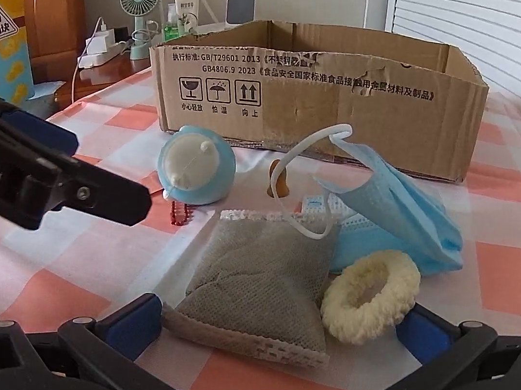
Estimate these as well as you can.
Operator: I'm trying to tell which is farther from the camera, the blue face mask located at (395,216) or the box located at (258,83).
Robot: The box
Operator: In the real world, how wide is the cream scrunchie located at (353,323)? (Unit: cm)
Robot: 4.4 centimetres
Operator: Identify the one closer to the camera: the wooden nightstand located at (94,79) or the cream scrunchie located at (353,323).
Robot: The cream scrunchie
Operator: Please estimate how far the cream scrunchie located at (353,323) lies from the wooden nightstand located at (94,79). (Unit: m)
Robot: 0.761 metres
